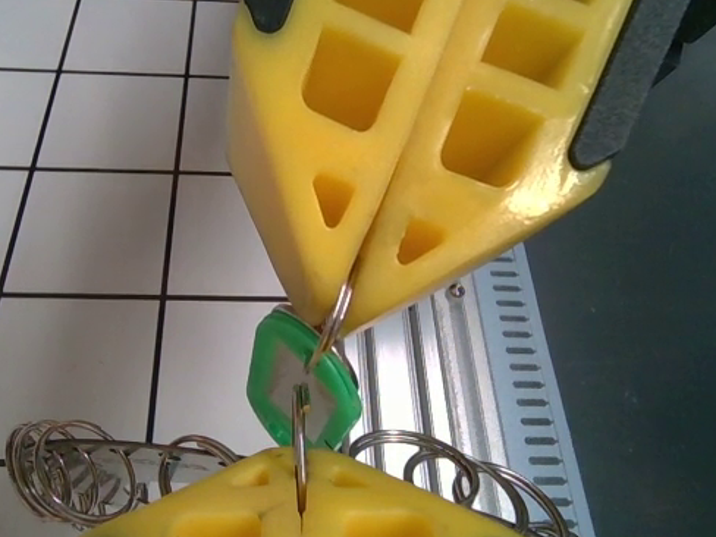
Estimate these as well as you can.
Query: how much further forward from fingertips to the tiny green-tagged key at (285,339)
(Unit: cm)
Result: Roughly 1.5 centimeters.
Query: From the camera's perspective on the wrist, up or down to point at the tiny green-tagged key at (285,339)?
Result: I'd say up.
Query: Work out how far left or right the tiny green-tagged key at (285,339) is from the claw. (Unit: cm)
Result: I'd say 0.2 centimeters to the left.
